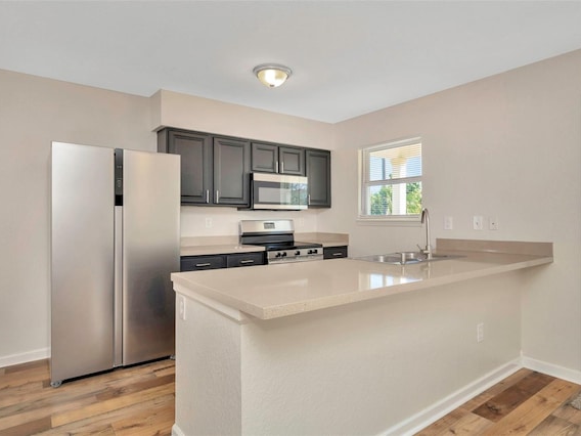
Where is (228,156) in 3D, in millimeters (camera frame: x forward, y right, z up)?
(3984, -656, 661)

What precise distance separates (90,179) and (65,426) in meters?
1.68

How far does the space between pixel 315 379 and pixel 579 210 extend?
2.30 m

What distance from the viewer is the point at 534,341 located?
287cm

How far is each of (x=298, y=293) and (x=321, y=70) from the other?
2.21 metres

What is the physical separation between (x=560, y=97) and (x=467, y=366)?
2.08m

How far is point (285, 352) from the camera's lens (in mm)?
1592

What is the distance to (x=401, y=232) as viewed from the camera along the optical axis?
387cm

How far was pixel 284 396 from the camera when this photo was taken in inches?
62.4

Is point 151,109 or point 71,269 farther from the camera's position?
point 151,109

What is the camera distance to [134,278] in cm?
310

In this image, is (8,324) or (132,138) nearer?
(8,324)

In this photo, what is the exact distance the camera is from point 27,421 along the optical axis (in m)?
2.28

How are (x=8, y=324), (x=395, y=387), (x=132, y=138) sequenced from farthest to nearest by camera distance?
(x=132, y=138) → (x=8, y=324) → (x=395, y=387)

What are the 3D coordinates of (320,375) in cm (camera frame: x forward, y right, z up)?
(170, 14, -72)

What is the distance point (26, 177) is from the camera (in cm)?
324

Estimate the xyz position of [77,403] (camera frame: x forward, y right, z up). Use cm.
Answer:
(248, -140, -122)

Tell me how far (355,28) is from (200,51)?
3.72ft

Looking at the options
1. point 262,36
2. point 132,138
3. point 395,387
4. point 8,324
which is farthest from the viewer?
point 132,138

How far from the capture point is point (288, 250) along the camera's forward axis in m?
4.00

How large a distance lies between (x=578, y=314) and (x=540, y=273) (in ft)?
1.20

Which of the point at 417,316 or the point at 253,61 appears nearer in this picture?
the point at 417,316

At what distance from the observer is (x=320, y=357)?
5.57ft
